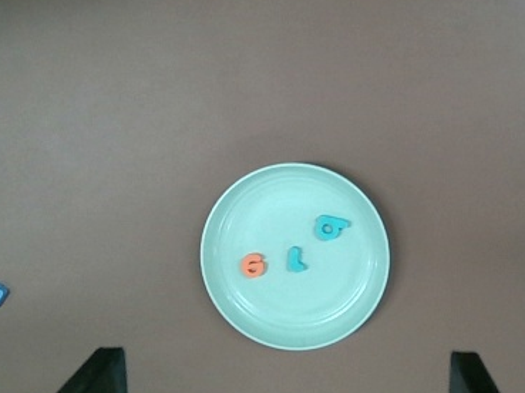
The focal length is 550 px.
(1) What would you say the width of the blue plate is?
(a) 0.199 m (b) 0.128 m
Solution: (a) 0.199 m
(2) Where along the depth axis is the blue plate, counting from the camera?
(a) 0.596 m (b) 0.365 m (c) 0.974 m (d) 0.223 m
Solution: (a) 0.596 m
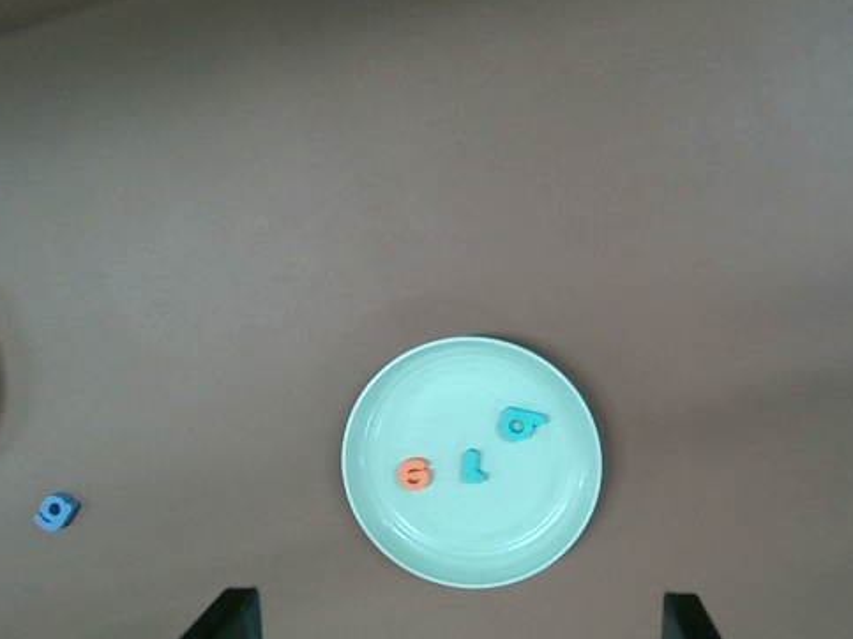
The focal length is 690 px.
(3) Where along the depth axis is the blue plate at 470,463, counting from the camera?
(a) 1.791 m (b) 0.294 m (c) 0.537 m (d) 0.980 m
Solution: (c) 0.537 m
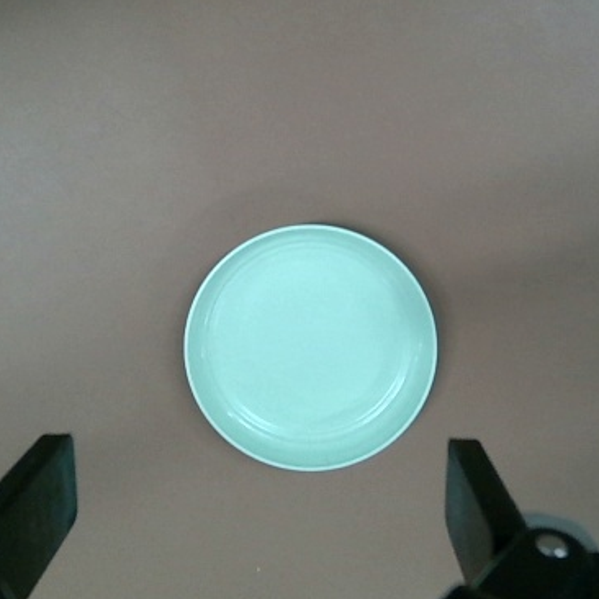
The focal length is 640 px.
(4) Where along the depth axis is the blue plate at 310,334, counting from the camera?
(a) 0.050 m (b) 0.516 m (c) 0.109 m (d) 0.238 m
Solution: (b) 0.516 m
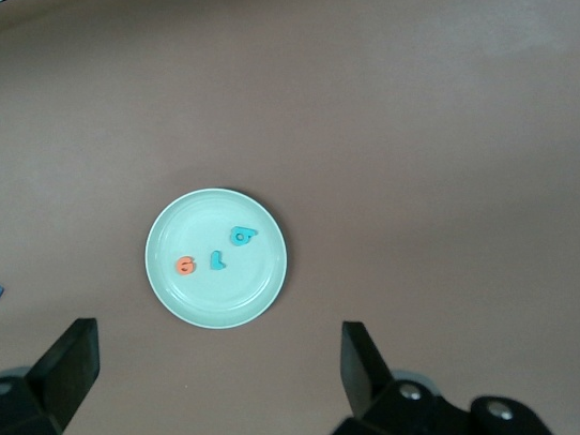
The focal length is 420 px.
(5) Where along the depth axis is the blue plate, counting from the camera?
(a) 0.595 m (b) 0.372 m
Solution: (a) 0.595 m
